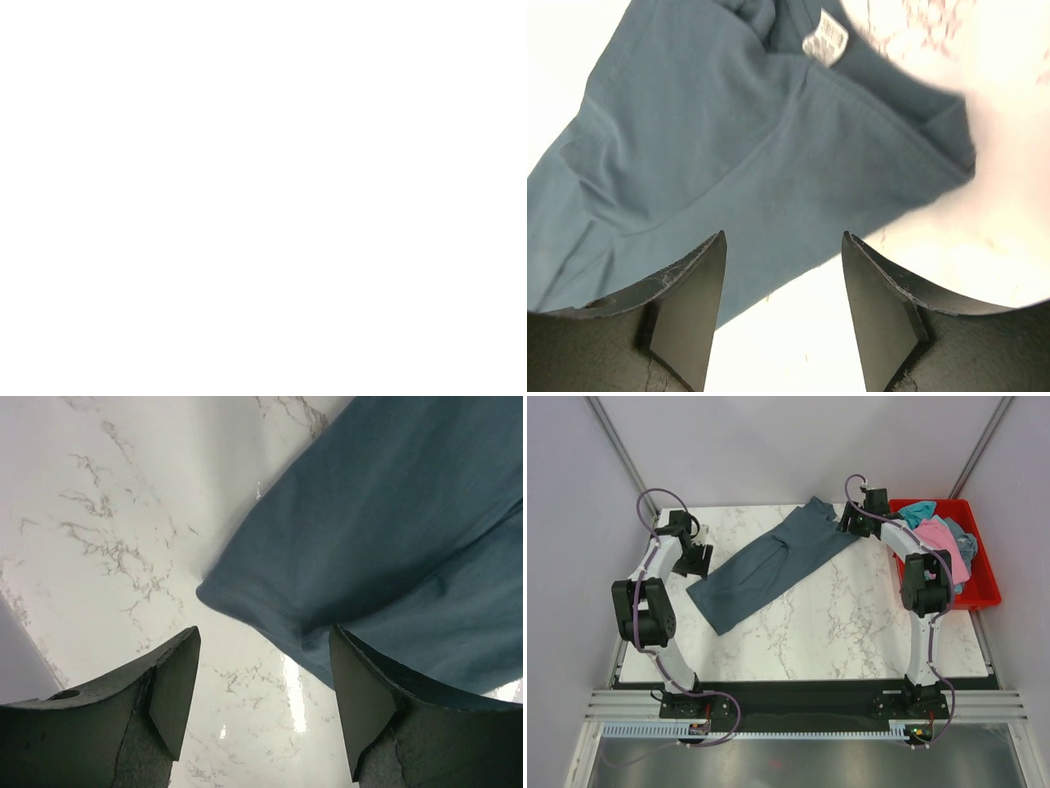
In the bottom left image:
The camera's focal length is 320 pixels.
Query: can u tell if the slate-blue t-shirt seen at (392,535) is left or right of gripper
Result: Hmm, right.
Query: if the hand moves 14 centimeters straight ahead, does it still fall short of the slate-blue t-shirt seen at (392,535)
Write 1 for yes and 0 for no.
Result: 0
